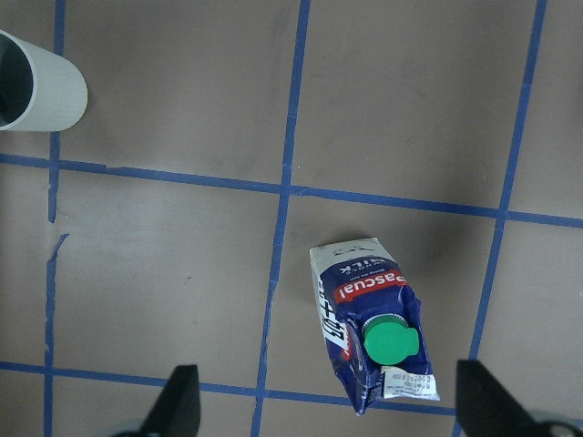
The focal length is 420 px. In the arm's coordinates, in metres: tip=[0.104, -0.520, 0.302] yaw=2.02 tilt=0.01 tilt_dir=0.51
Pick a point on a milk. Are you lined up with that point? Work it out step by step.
Milk: pixel (373, 327)
Spot straight below the gripper: (305, 242)
Error right in the image ~ 0.040 m
Error up in the image ~ -0.026 m
Image right, in the arm's axes = (cos(yaw), sin(yaw)) = (cos(2.02), sin(2.02)) = (-0.434, 0.901)
Image up, in the arm's axes = (-sin(yaw), cos(yaw)) = (-0.901, -0.434)
Move = error right * image right + error up * image up = 0.040 * (-0.434, 0.901) + (-0.026) * (-0.901, -0.434) = (0.006, 0.047) m
New position = tip + move = (0.104, -0.520) + (0.006, 0.047) = (0.110, -0.473) m
Distance to move = sqrt(0.006**2 + 0.047**2) = 0.047 m
Lined up (within 0.02 m)? 0.047 >= 0.02, so no
